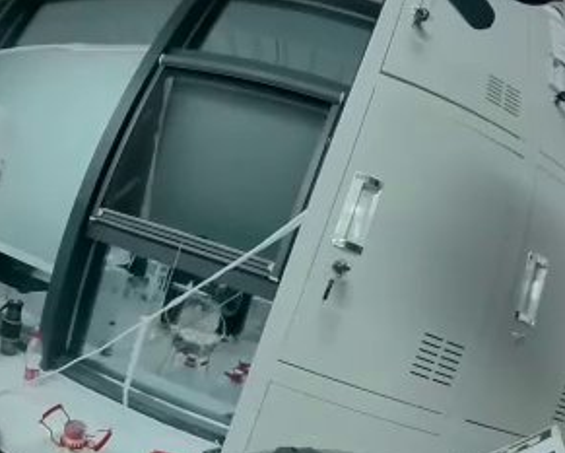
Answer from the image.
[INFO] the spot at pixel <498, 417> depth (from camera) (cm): 30.8
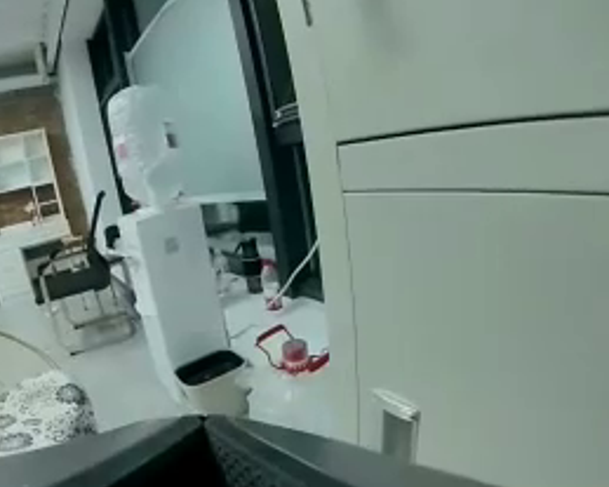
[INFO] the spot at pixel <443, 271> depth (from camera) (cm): 19.6
